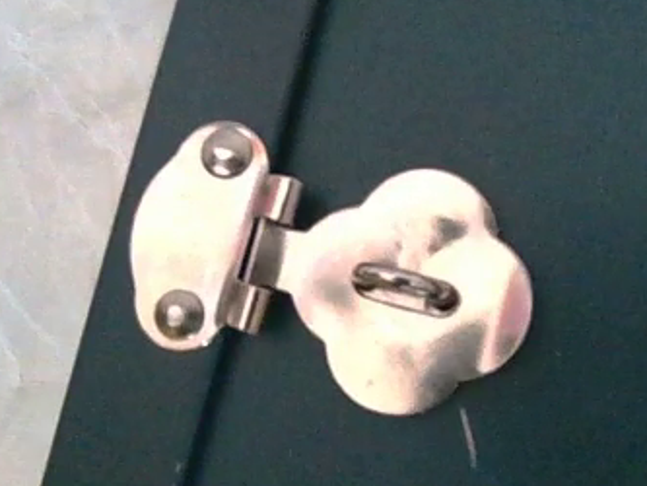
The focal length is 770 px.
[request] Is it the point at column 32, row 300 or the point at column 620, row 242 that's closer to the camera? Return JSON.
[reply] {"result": "point at column 620, row 242"}
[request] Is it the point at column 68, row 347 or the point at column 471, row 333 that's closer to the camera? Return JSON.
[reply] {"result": "point at column 471, row 333"}
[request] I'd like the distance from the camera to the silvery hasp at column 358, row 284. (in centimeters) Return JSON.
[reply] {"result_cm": 8}
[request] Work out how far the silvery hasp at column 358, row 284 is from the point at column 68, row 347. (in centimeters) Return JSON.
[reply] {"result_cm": 17}
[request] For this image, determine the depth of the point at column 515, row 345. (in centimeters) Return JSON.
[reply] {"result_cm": 7}
